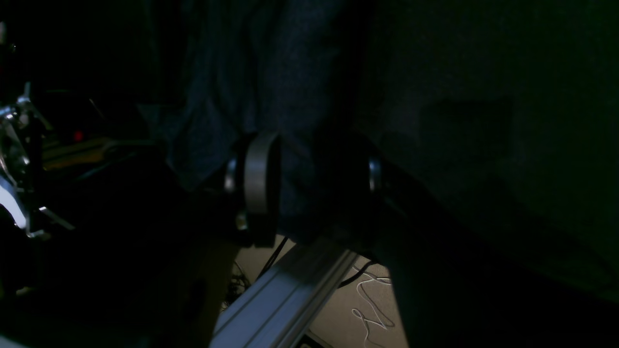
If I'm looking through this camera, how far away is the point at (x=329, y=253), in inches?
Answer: around 13.1 in
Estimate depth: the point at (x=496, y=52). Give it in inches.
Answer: around 5.0 in
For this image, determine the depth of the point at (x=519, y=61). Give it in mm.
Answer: around 124 mm
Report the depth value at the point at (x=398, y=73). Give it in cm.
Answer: around 15.4 cm
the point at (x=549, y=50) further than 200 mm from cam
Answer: no
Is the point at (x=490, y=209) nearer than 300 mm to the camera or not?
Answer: yes
